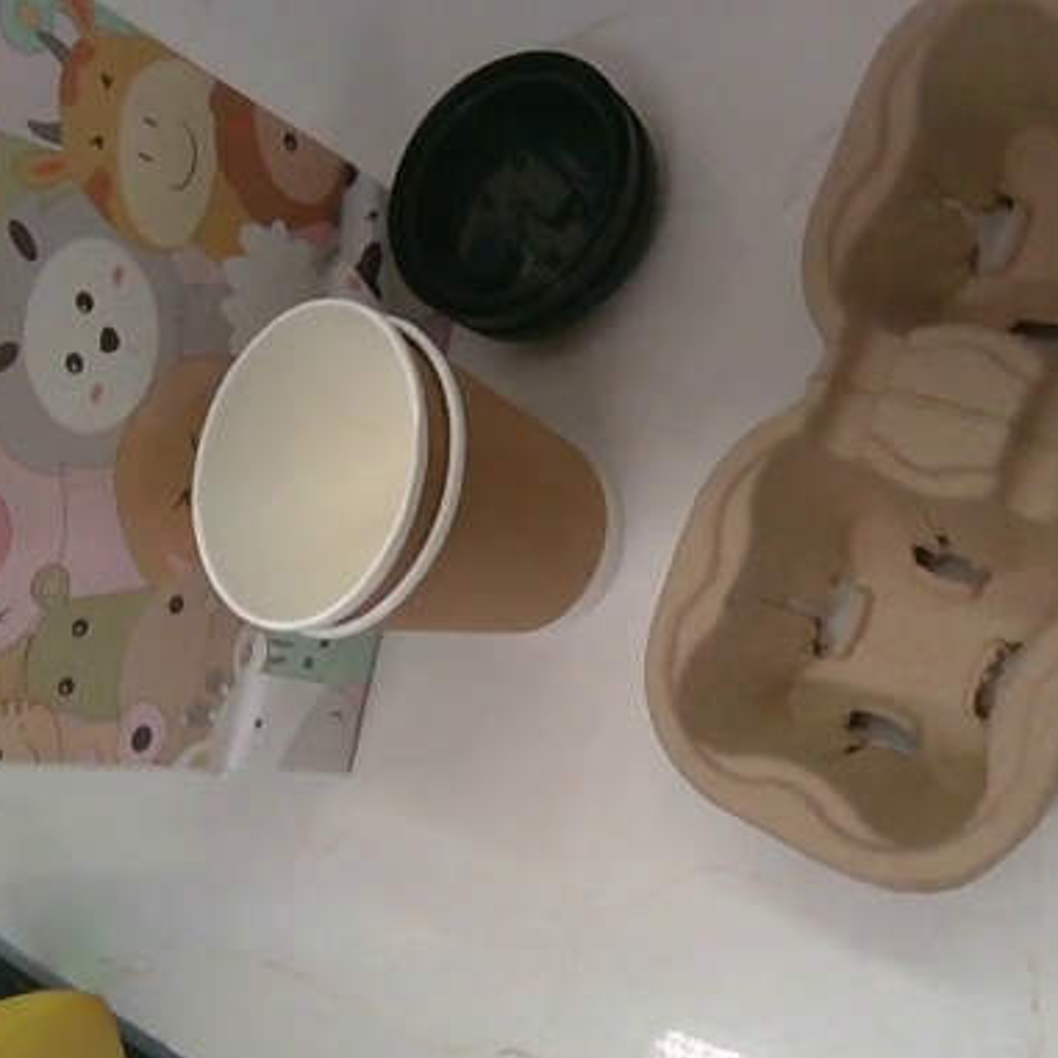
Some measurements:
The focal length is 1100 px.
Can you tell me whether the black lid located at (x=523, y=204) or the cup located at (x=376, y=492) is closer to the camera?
The cup
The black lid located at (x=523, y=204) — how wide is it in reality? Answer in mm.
89 millimeters
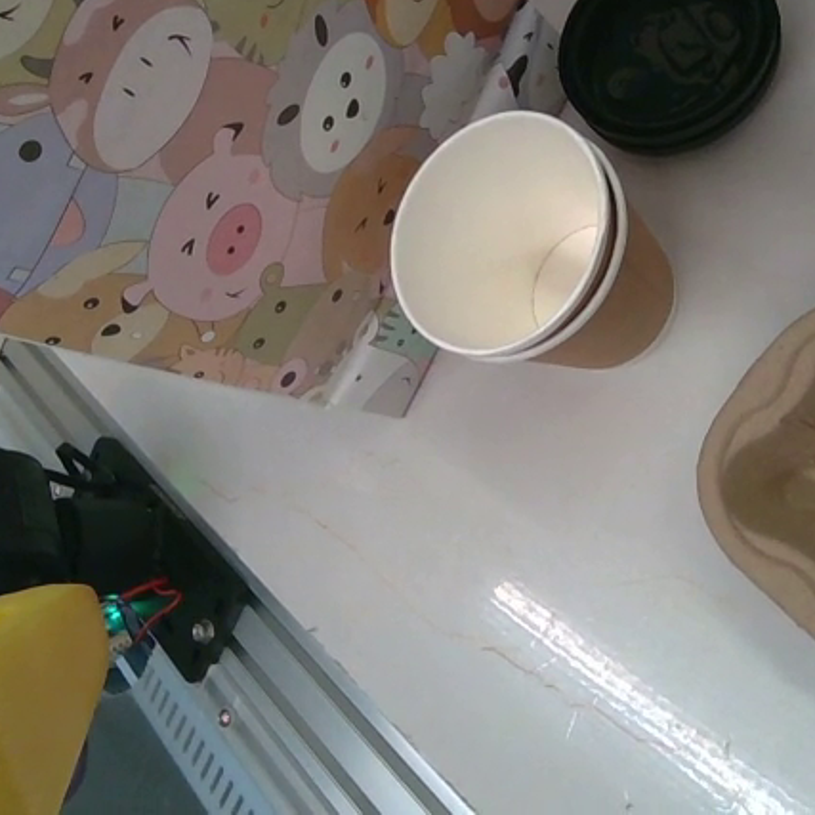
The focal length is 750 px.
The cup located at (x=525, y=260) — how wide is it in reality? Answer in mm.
100 millimeters
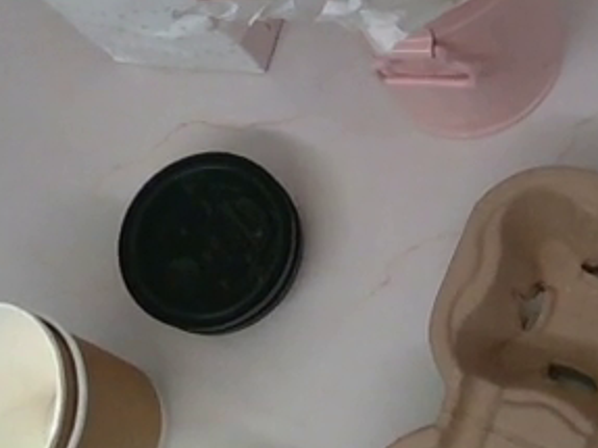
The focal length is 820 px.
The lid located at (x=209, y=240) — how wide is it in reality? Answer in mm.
92 millimeters
